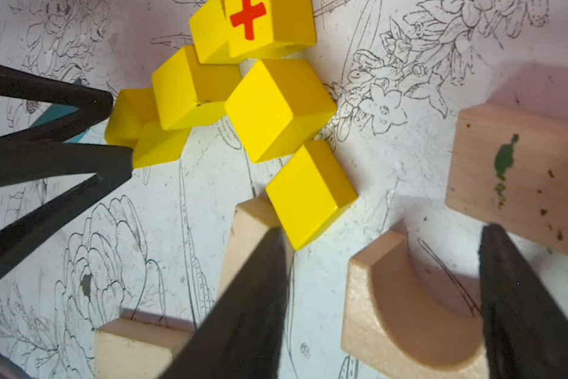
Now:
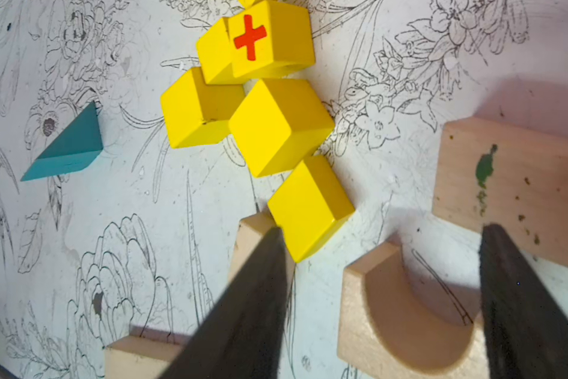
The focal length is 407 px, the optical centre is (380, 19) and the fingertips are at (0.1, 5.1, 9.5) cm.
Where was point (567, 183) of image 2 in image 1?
out of view
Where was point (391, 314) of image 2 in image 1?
[397, 305]
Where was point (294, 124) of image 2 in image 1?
[295, 107]
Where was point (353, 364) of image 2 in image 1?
[357, 356]
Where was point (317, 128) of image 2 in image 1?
[319, 112]
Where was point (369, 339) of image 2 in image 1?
[376, 333]
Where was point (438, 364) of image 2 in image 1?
[448, 360]
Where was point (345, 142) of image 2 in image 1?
[348, 127]
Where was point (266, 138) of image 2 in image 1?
[265, 122]
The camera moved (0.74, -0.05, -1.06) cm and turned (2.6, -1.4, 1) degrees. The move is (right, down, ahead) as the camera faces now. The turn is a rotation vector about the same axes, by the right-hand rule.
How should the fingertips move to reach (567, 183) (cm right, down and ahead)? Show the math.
Same point in image 1: out of view, so can't triangulate
Depth by eye ≈ 11.6 cm
Right of the camera ≈ 5.4 cm
Down from the camera ≈ 4.4 cm
Offset = (right, down, depth) − fingertips = (5.4, 4.4, 11.6) − (0.1, 5.1, 9.5) = (5.3, -0.7, 2.1) cm
Would closing now pinch that exact spot? no
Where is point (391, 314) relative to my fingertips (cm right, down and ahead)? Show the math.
Same point in image 1: (397, 305)
Lens distortion: small
Without the rotation = (397, 305) rotated by (-2.6, 1.4, -1) degrees = (413, 334)
Parallax in x = 413 − 391 = 22 px
Pixels from centre = 413 − 380 = 33 px
Depth = (focal length × move right − pixels from centre × move ahead) / parallax = (407 × 0.74 − 33 × (-1.06)) / 22 = (301.18 − (-34.98)) / 22 = 336.16 / 22 = 15.3 cm
Right of the camera ≈ 0.4 cm
Down from the camera ≈ 10.4 cm
Offset = (right, down, depth) − fingertips = (0.4, 10.4, 15.3) − (0.1, 5.1, 9.5) = (0.3, 5.3, 5.8) cm
Would closing now pinch that exact spot? no
